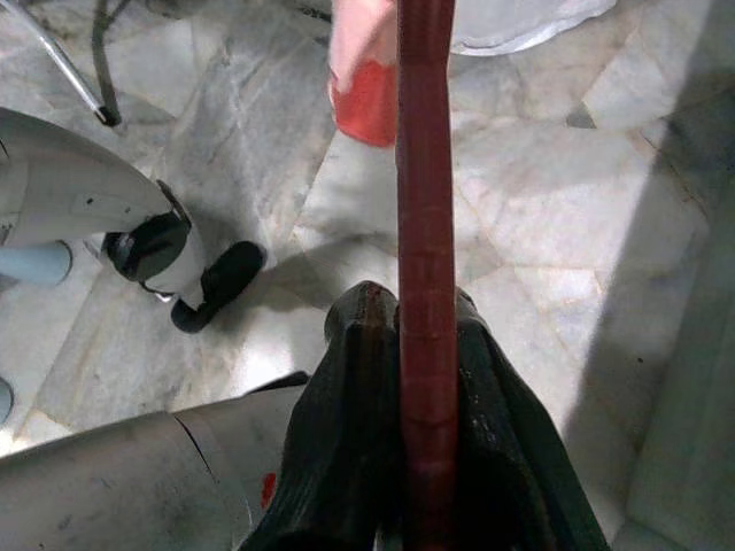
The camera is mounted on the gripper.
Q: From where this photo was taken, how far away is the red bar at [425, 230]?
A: 2.5 inches
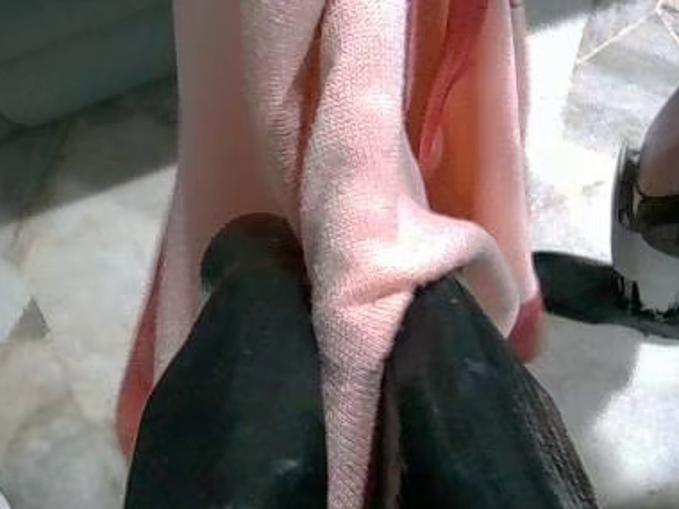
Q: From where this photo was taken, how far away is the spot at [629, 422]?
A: 29.5 inches
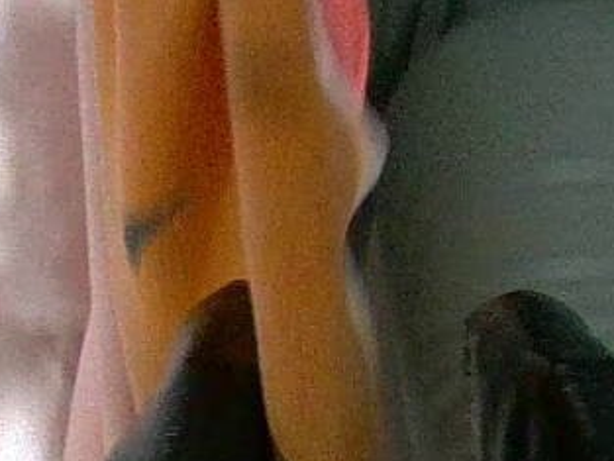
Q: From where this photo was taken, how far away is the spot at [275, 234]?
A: 2.9 inches
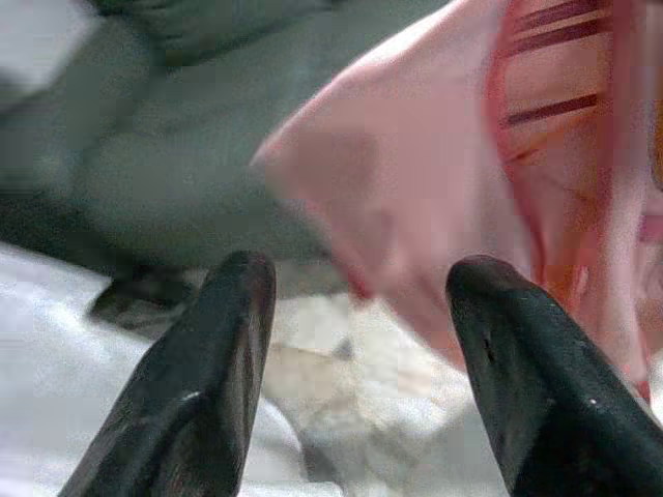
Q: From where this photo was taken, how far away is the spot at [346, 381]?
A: 34.7 inches
